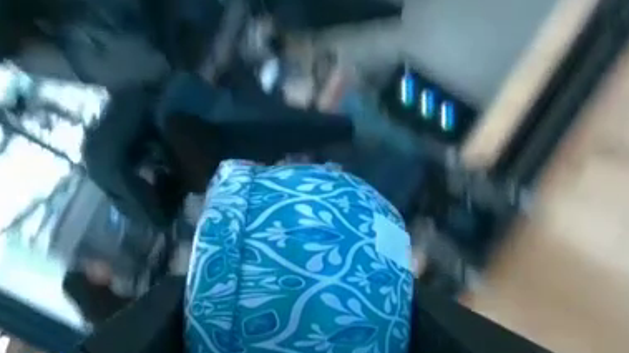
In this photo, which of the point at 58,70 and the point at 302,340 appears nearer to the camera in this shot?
the point at 302,340

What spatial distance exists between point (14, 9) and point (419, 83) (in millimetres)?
2580

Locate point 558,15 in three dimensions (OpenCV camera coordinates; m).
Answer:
(0.332, -0.221, 0.807)

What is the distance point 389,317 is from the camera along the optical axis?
0.293 ft

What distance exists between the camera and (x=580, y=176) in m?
0.599

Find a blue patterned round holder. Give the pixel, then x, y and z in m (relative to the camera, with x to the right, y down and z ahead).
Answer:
[296,312], at (-0.003, 0.021, 0.084)

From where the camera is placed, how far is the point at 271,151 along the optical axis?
0.770 ft

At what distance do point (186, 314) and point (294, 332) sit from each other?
1.8 centimetres

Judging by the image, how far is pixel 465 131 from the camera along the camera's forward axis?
279.1 cm

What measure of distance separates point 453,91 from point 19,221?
3.211 meters

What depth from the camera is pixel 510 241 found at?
25.19 inches

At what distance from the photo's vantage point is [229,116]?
221mm

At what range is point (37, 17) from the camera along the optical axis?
0.246m

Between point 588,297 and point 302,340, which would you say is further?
point 588,297

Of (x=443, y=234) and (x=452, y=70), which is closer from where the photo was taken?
(x=443, y=234)

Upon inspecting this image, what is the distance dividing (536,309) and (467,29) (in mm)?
3162

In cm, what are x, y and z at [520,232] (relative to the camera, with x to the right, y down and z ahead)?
(22.5, 6.4, 63.0)

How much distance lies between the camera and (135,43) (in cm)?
25.5
